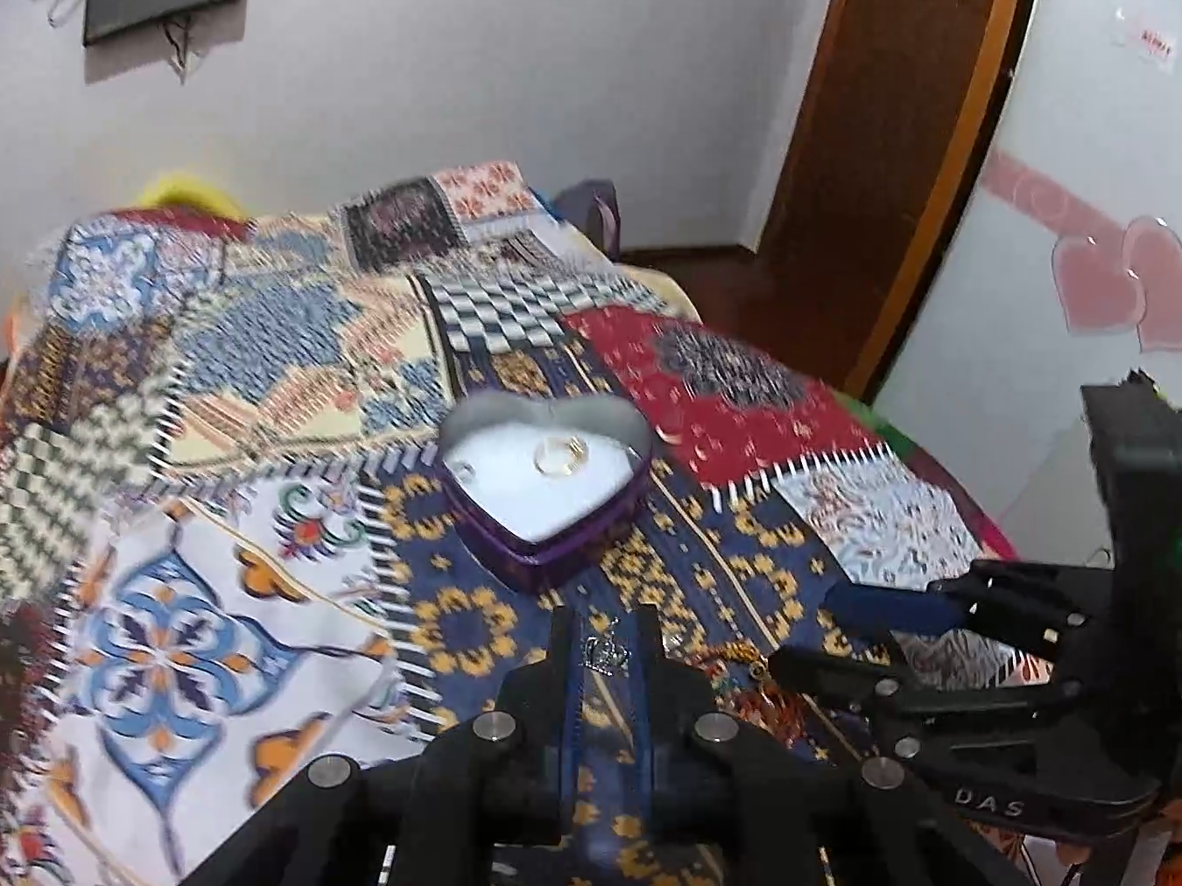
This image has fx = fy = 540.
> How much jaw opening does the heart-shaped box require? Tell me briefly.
Around 84 mm across.
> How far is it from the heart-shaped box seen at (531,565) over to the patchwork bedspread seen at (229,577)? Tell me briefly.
~131 mm
